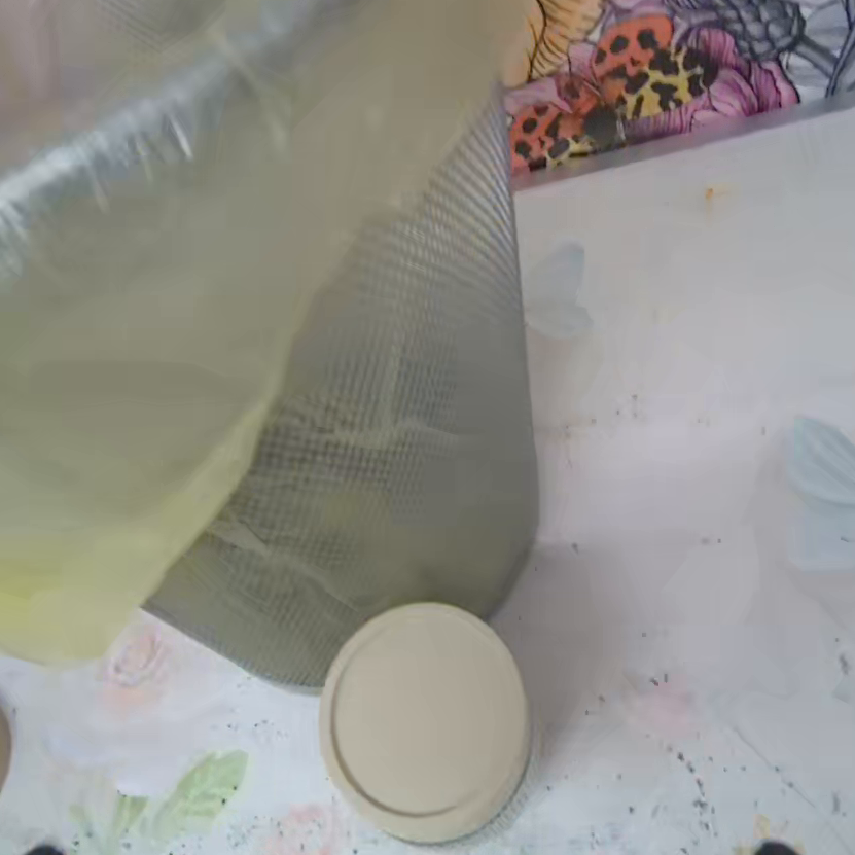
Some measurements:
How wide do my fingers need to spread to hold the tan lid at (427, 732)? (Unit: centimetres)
The tan lid at (427, 732): about 8.2 centimetres.
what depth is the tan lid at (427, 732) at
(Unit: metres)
It's about 0.267 metres away.
